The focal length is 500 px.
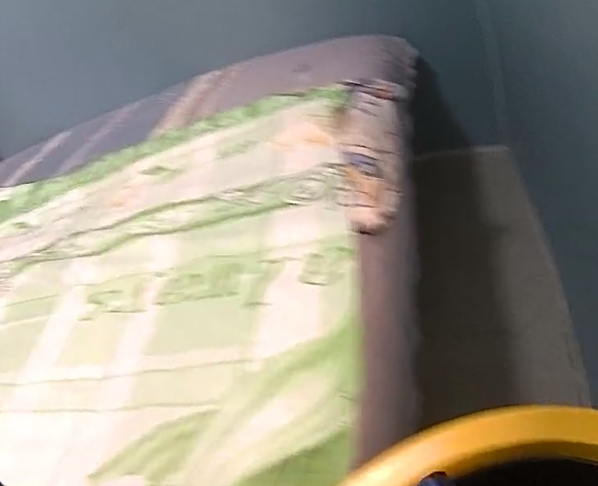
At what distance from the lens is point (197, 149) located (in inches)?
35.54

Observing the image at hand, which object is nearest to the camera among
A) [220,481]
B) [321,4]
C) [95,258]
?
[220,481]

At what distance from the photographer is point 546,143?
1.011 m

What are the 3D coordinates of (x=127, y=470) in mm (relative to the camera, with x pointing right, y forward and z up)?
(-139, 366, -187)

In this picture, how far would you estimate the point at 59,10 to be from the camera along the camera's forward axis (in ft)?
5.292

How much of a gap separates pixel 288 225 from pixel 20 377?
0.381 meters

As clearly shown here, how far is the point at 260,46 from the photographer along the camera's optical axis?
1630 millimetres

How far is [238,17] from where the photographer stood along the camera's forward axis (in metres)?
1.575

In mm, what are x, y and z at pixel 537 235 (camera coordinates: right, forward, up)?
(628, 1216, 42)

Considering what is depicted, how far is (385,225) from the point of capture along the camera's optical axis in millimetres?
623

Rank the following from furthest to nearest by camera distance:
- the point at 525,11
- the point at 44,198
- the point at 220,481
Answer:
the point at 44,198 → the point at 525,11 → the point at 220,481

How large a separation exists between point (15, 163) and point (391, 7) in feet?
4.979

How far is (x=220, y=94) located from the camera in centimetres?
135.7

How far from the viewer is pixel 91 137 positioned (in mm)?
1540

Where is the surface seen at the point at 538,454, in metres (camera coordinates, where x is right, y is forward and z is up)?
(0.135, 0.234, -0.106)

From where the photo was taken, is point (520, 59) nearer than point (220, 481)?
No

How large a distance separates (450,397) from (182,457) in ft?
2.199

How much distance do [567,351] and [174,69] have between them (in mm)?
1524

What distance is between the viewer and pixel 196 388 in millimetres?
427

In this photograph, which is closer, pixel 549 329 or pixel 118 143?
pixel 549 329

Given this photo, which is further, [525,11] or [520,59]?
[520,59]

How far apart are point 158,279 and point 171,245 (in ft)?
0.232

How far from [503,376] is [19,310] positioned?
873mm
